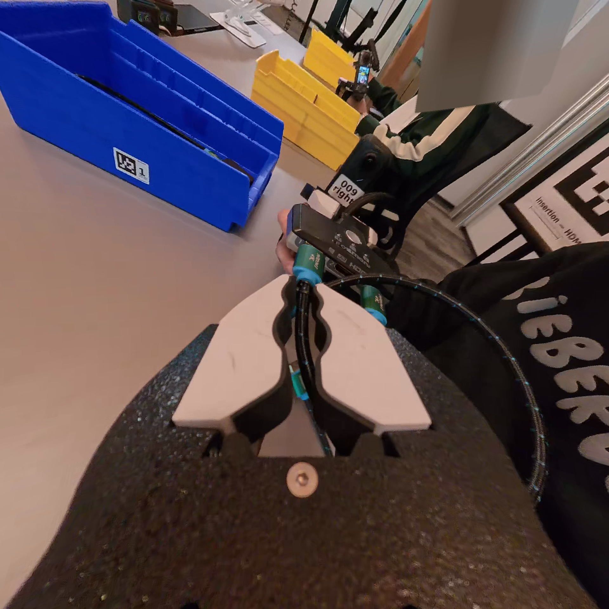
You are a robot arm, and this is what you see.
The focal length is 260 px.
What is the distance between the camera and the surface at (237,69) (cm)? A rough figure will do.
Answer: 75
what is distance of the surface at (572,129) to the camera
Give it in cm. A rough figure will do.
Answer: 272
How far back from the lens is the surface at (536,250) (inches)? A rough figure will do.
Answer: 22
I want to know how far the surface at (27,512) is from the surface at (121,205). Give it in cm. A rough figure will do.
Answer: 30
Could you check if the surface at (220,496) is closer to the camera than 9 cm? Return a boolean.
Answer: true
